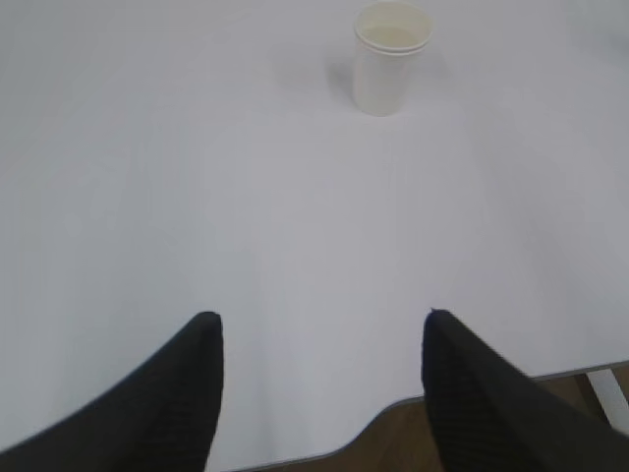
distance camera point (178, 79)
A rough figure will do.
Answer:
0.50 metres
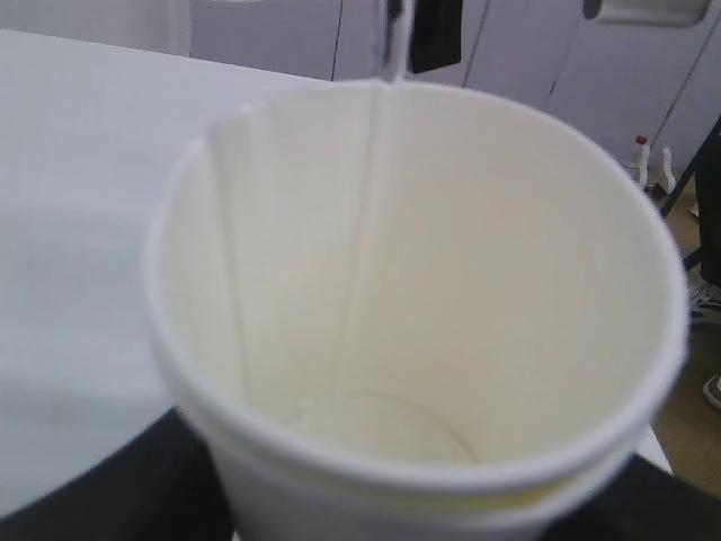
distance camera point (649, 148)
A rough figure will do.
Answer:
1.62 metres
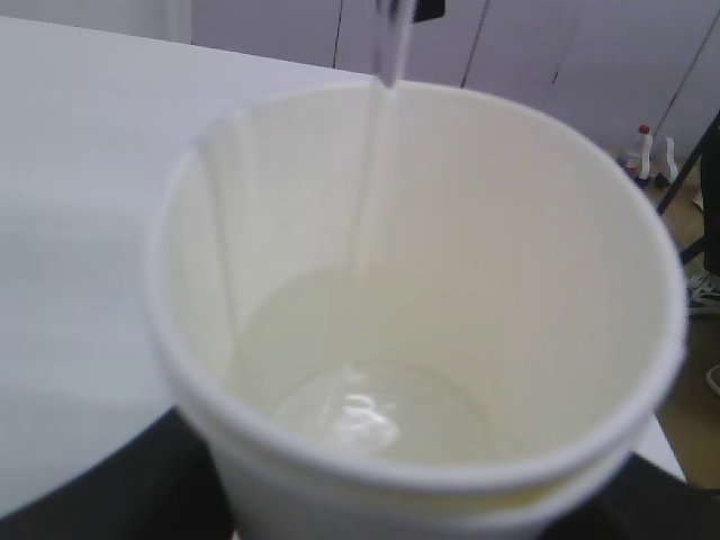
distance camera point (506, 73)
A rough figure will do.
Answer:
1.40 metres
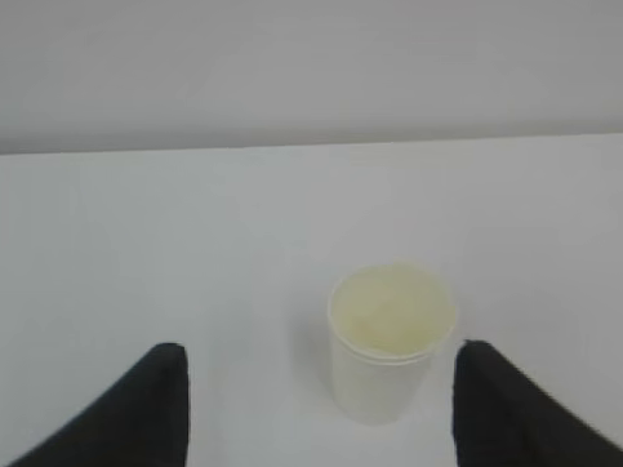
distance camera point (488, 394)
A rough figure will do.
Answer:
0.10 metres
